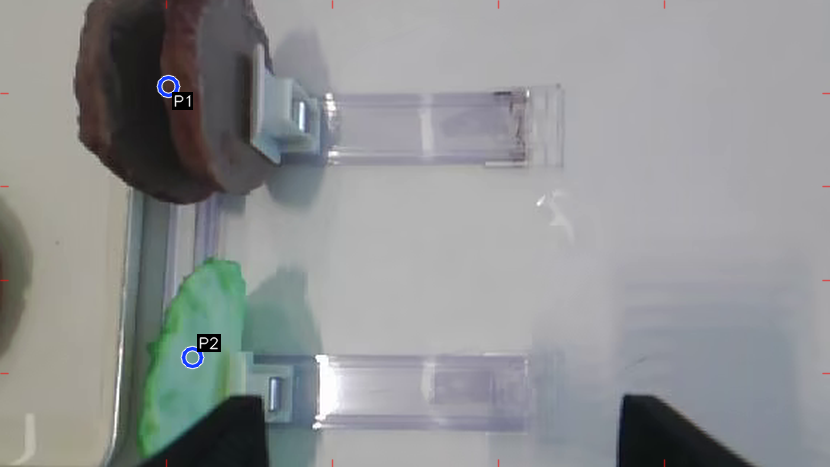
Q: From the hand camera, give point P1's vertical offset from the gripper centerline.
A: Shift 43 millimetres up to line up.
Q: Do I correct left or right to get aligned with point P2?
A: Left for point P2.
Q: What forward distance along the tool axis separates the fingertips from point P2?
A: Roughly 131 millimetres.
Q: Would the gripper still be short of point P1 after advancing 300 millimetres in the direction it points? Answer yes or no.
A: No.
